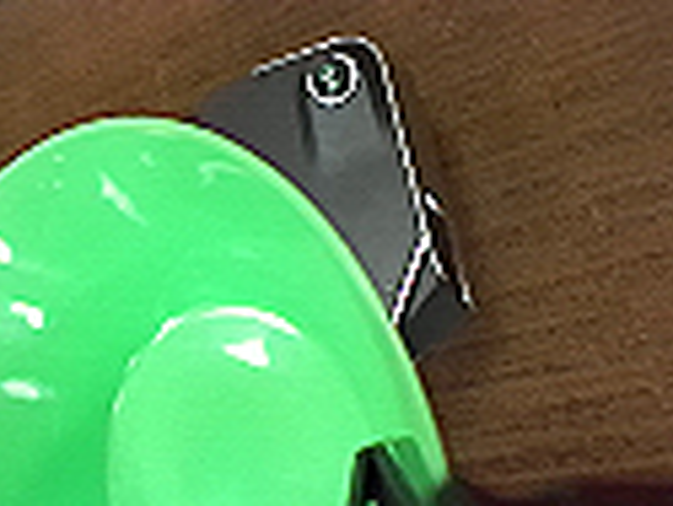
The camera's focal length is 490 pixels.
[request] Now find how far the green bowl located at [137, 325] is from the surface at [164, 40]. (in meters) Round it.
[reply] 1.01 meters
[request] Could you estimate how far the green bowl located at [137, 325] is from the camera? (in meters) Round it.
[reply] 0.20 meters
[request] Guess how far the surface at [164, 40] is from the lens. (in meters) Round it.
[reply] 1.03 meters
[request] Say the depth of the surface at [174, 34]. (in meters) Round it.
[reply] 1.02 meters
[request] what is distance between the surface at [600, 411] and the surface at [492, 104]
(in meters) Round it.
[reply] 0.45 meters
